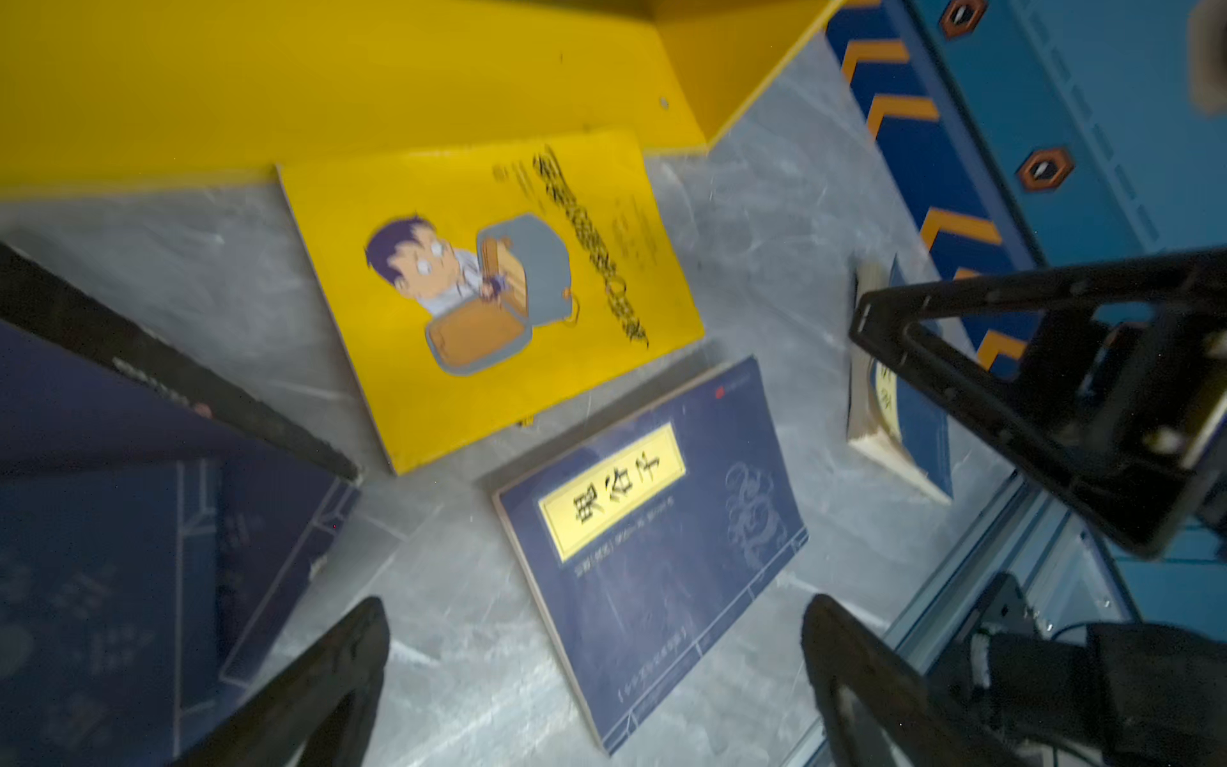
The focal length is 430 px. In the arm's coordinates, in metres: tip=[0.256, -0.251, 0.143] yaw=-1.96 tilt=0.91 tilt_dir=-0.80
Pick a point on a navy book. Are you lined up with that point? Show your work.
Navy book: pixel (108, 552)
Going straight down, the gripper lands at: (466, 582)
Error right in the picture ≈ -0.114 m
Error up in the picture ≈ 0.014 m
Picture right, in the arm's axes = (cos(yaw), sin(yaw)) = (cos(-1.96), sin(-1.96)) = (-0.379, -0.925)
Picture up, in the arm's axes = (-sin(yaw), cos(yaw)) = (0.925, -0.379)
Move = error right × picture right + error up × picture up = -0.114 × (-0.379, -0.925) + 0.014 × (0.925, -0.379) = (0.056, 0.100) m
Goal = tip + move = (0.256, -0.251) + (0.056, 0.100) = (0.312, -0.151) m
Distance to move = √(0.056² + 0.100²) = 0.115 m
Lined up (within 0.02 m)? 0.115 ≥ 0.02, so no
